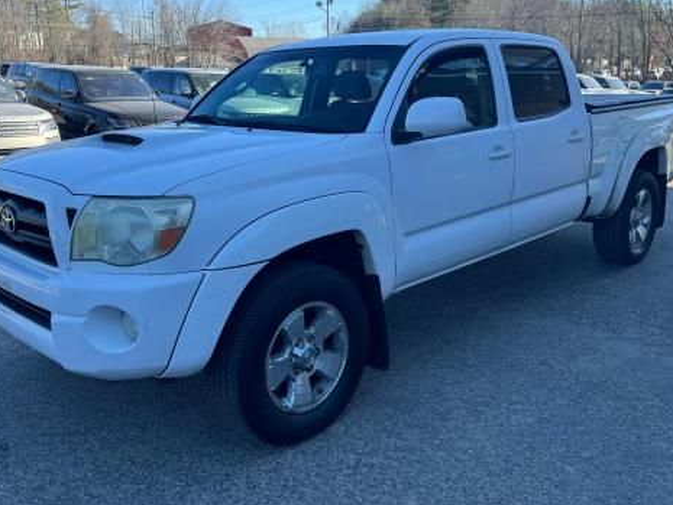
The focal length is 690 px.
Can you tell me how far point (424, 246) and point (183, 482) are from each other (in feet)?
5.64

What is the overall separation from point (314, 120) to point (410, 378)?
154 centimetres

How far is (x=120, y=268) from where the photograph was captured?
2.74 meters

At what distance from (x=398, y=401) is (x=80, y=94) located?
10766 mm

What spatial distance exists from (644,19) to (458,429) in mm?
74920

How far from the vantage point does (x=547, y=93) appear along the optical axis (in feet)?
15.9

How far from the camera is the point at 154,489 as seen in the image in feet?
9.57

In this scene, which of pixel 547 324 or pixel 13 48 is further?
pixel 13 48

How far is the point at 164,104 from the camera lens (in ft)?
39.7

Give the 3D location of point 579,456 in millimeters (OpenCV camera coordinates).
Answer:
(1098, 920, 3138)

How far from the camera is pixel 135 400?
3.70m

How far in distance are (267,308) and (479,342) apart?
200 cm

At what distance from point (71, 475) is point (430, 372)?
200cm

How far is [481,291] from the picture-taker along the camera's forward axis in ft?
18.1

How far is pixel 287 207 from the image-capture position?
117 inches

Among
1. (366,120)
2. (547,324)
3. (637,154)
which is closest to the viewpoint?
(366,120)

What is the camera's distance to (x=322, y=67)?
417 cm

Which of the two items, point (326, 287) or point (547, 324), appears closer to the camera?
point (326, 287)

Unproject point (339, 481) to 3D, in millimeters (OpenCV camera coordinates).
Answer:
(13, 977, 2979)

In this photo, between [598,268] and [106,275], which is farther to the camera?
[598,268]

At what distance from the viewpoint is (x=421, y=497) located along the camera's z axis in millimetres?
2853

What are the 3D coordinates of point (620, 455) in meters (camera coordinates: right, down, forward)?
(1.29, 0.92, 3.15)

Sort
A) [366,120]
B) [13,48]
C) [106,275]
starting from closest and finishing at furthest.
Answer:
[106,275] < [366,120] < [13,48]
